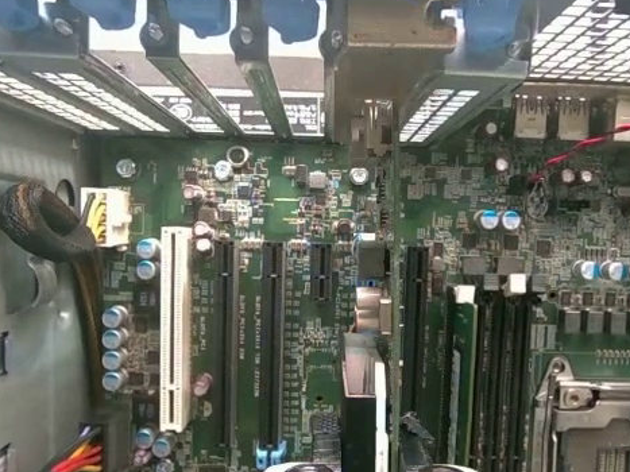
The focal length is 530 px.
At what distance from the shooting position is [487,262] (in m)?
0.230

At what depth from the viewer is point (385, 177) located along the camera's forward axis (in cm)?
23.2

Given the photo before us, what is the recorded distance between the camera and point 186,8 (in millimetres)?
112

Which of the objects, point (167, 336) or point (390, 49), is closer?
point (390, 49)

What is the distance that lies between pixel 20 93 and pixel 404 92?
0.113 m

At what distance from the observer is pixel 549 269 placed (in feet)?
0.754

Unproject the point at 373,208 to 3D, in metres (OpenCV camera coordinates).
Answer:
(0.025, -0.012, 0.232)

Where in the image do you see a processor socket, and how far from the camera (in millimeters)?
[607,437], 228 millimeters

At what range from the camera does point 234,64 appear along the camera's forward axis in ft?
0.440

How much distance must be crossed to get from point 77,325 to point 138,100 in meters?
0.109

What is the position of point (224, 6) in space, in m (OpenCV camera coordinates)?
(-0.019, -0.049, 0.116)

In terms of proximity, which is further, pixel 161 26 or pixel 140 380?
pixel 140 380

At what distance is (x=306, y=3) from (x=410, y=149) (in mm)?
126

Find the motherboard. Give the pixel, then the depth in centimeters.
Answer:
(289, 340), 23.3 centimeters

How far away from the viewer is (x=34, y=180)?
0.195m

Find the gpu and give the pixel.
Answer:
(364, 409)

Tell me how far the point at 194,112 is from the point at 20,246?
2.81 inches

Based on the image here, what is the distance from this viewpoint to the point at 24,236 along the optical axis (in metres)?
0.170

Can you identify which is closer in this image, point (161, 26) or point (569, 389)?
point (161, 26)

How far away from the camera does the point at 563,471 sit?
228mm
